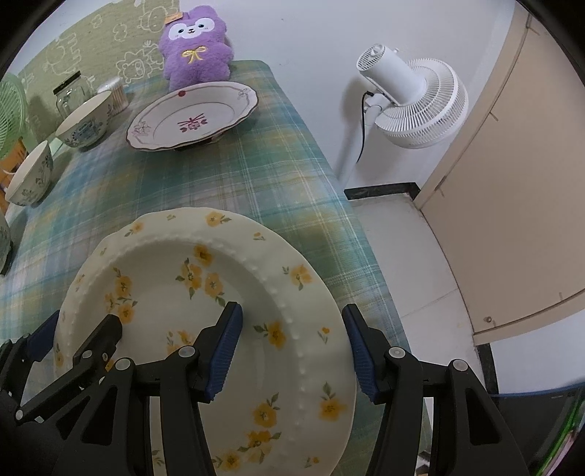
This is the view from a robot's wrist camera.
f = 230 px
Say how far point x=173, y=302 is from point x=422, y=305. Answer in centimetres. 106.6 cm.
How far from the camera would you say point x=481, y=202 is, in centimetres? 70.7 cm.
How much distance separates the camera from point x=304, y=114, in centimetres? 60.1 cm.
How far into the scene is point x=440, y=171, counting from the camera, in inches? 35.1 in.
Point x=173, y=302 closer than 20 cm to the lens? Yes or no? Yes.
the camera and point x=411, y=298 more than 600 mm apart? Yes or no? Yes.
